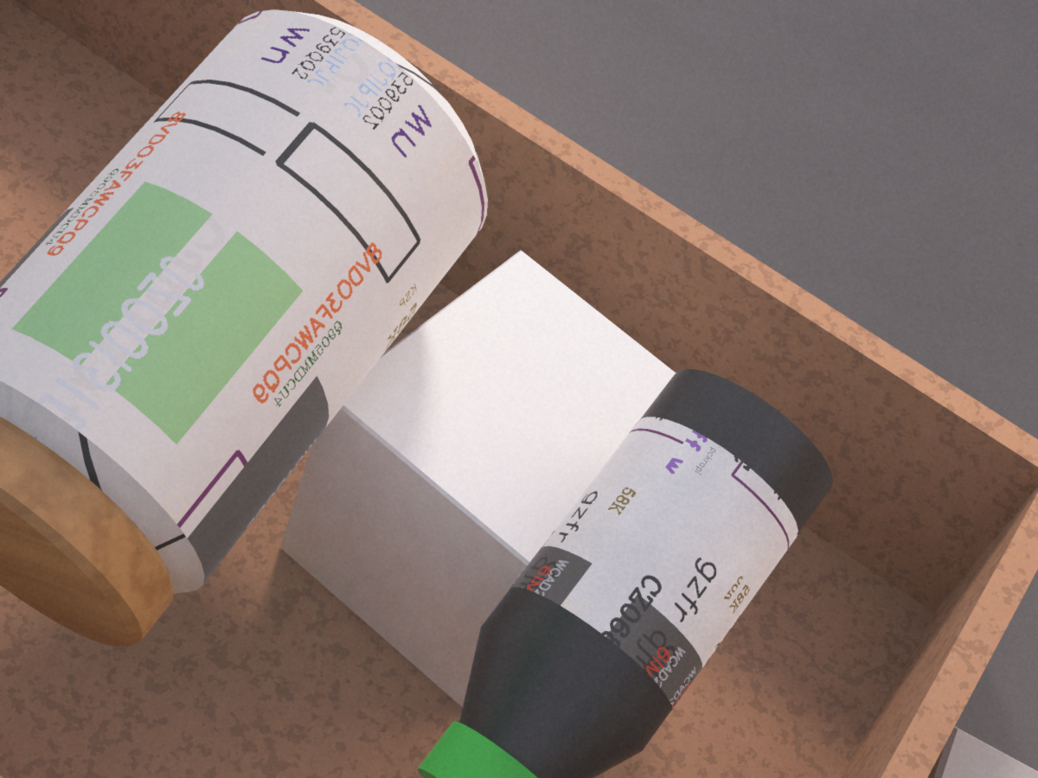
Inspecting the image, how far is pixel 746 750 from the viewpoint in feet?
1.691

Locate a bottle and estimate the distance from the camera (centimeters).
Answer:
(635,587), 41.4 centimeters

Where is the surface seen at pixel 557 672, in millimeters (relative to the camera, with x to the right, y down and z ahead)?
(8, 61, 408)

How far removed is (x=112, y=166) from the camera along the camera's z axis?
42.9 cm

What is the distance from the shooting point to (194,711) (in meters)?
0.479

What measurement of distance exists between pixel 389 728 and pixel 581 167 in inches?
6.53

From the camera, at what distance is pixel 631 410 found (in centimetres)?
48.7

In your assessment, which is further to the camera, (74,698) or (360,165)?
(74,698)

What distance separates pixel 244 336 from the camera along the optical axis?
1.325ft

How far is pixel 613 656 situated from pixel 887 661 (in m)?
0.164

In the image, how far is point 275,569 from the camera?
0.511m

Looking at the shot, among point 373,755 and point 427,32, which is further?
point 427,32

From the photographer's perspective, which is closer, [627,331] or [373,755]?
[373,755]

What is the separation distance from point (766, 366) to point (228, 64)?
0.186 metres

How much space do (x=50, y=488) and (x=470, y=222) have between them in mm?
125

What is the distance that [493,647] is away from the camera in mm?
419

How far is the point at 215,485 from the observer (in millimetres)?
402

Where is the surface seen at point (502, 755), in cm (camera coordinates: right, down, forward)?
(-0.3, 7.9, 40.9)
